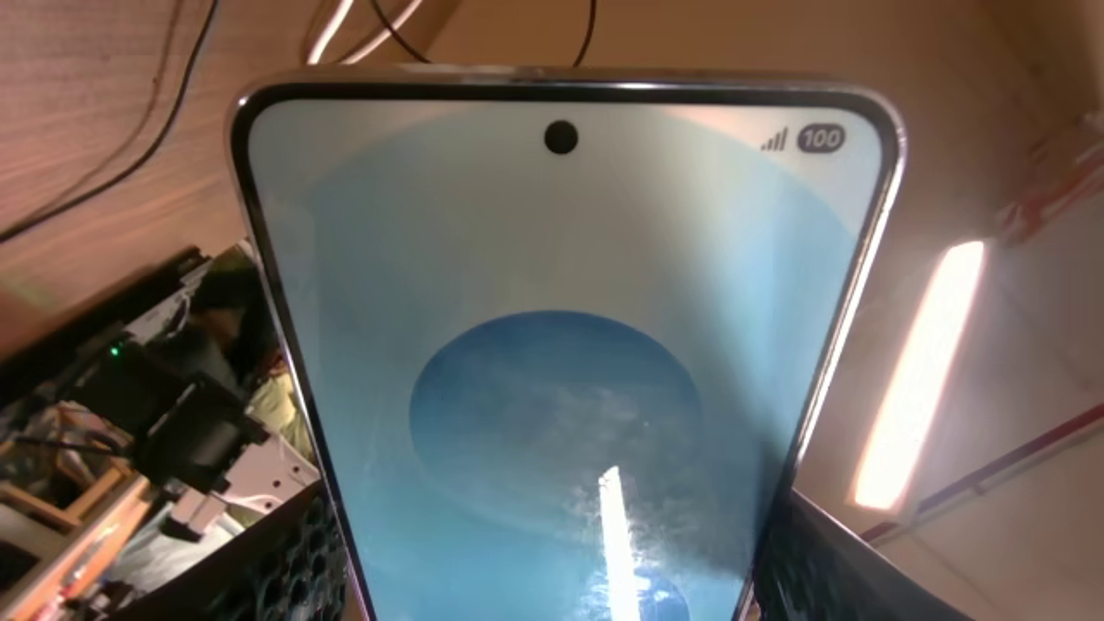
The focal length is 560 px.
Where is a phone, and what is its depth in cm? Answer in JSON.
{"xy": [564, 247], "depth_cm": 6.4}
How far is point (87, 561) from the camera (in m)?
1.437
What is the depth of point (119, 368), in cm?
44.7
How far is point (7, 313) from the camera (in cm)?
34.5
